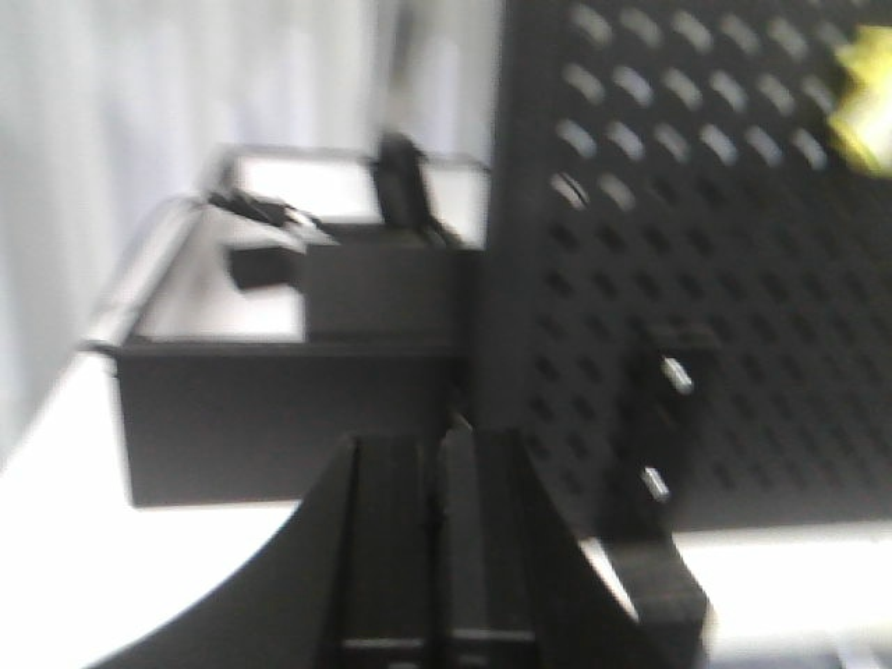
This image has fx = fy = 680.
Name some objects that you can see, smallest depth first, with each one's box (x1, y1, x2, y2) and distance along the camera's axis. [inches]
1. yellow object: [828, 26, 892, 178], 8.3 in
2. black perforated panel: [492, 0, 892, 528], 8.7 in
3. black box: [89, 149, 486, 506], 10.4 in

